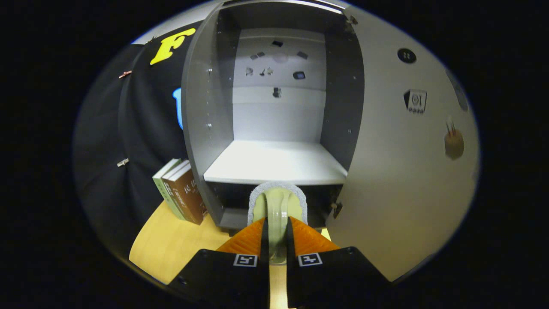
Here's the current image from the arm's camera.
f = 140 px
Estimate the camera's range to the pale yellow-green scrubbing brush at x=278, y=204.
~14.3 cm.
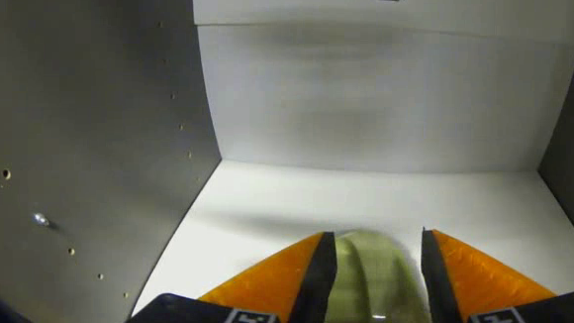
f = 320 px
Estimate the camera's range to the white shelf floor at x=297, y=202.
~27.6 cm.
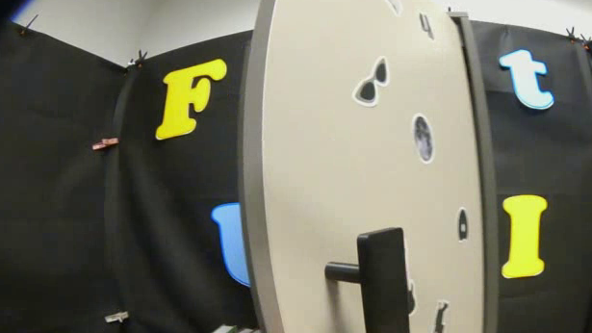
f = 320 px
Estimate the camera's range to pixel x=551, y=11.
~79.2 cm.
